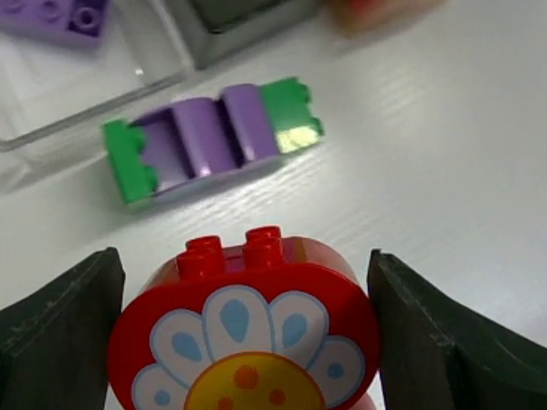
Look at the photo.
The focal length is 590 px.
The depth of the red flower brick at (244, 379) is 5 inches.
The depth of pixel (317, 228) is 12 inches.
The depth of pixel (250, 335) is 5 inches.
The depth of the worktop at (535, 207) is 13 inches.
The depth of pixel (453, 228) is 12 inches.
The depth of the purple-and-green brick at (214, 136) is 9 inches.
